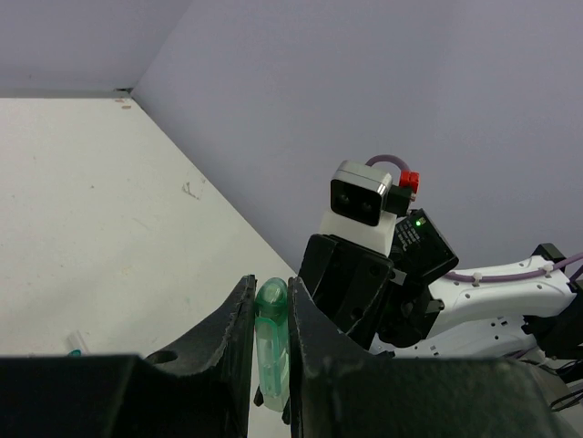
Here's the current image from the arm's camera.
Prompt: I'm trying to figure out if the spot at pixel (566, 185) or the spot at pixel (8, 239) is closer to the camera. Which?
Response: the spot at pixel (8, 239)

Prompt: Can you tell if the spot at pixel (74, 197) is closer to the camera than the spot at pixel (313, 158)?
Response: yes

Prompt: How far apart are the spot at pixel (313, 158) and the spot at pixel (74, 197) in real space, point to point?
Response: 47 centimetres

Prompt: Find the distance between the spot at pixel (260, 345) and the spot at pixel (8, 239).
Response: 41 centimetres

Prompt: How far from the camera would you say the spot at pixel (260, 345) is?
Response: 15 centimetres

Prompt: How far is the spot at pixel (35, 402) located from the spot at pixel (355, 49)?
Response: 78 centimetres

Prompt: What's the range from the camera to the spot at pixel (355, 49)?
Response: 71 centimetres

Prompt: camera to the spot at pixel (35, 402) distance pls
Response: 3 centimetres

